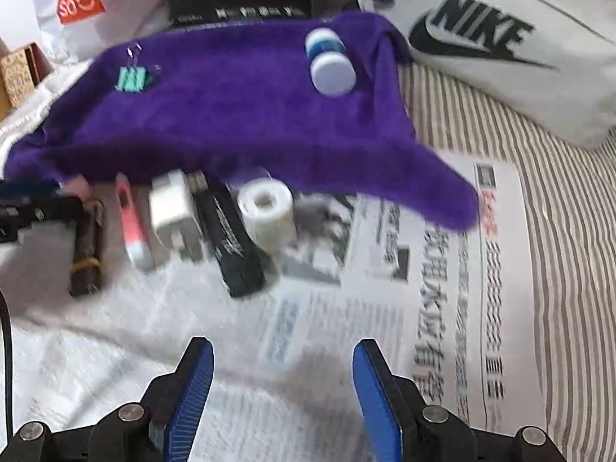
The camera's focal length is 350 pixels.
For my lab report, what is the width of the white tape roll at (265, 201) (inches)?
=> approx. 1 inch
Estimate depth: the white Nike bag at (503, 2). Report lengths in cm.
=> approx. 19 centimetres
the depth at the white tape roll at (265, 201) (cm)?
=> approx. 19 centimetres
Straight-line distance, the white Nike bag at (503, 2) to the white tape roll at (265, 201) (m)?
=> approx. 0.27 metres
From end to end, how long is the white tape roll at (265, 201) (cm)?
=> approx. 4 centimetres
